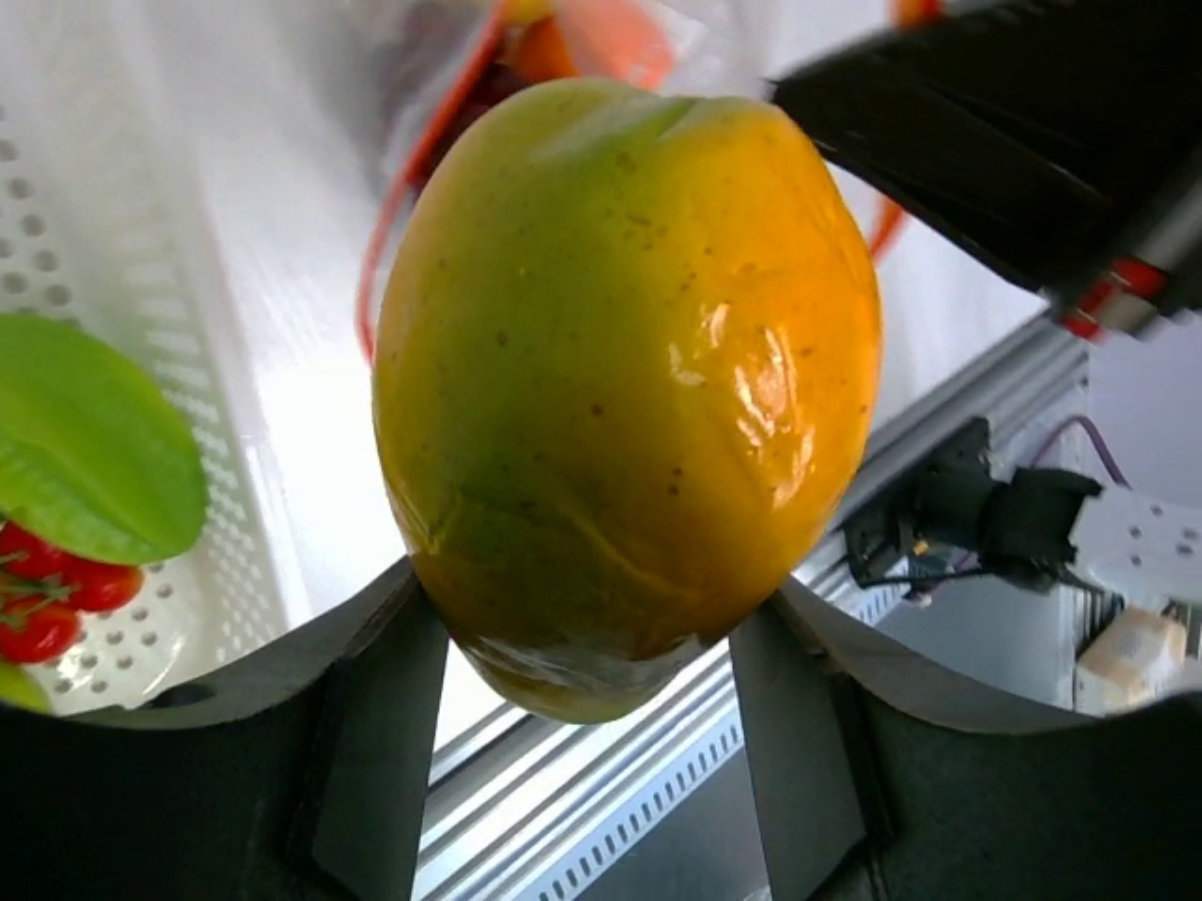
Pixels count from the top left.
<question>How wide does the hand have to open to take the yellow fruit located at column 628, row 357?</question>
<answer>about 6.2 cm</answer>
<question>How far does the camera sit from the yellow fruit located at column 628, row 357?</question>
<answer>about 7.5 cm</answer>
